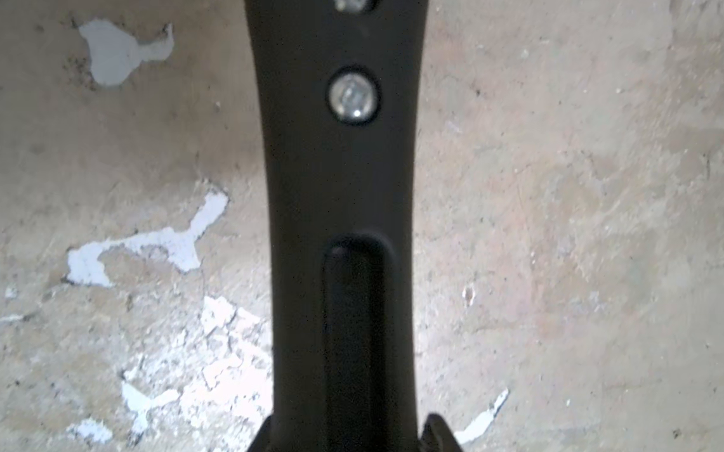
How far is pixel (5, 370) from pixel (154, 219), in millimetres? 75 mm.
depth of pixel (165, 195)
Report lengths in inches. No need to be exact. 6 in.
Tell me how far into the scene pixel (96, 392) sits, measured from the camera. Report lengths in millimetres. 169 mm.
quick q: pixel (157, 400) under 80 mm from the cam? No.
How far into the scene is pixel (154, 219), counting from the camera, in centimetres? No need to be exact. 16 cm.
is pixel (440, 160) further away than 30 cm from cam No.
